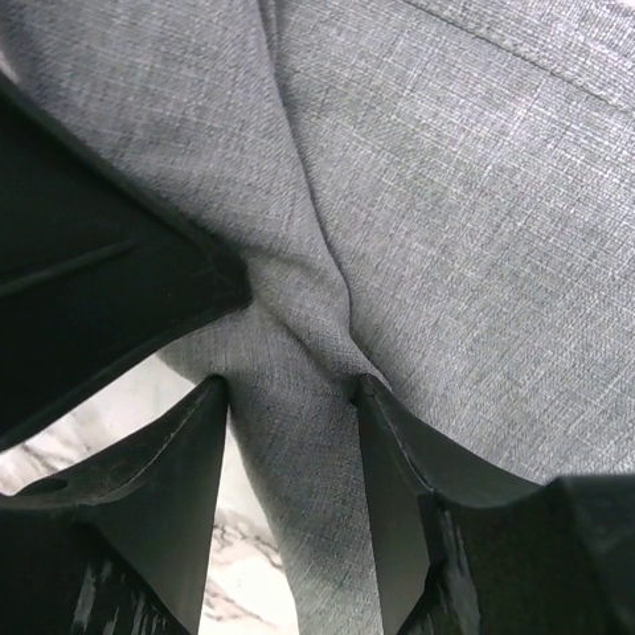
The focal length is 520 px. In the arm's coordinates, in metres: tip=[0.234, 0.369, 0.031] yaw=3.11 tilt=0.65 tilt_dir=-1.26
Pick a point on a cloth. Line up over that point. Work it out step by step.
Cloth: pixel (472, 195)
Where the gripper would land: (291, 388)
Error right in the picture ≈ 0.047 m
Error up in the picture ≈ 0.054 m
Picture right, in the arm's axes = (cos(yaw), sin(yaw)) = (cos(3.11), sin(3.11)) = (-1.000, 0.032)
Picture up, in the arm's axes = (-sin(yaw), cos(yaw)) = (-0.032, -1.000)
Move = error right · picture right + error up · picture up = 0.047 · (-1.000, 0.032) + 0.054 · (-0.032, -1.000) = (-0.049, -0.052) m
New position = tip + move = (0.234, 0.369) + (-0.049, -0.052) = (0.185, 0.317) m
Distance to move = √((-0.049)² + (-0.052)²) = 0.071 m
Lined up already (within 0.02 m)? 0.071 ≥ 0.02, so no
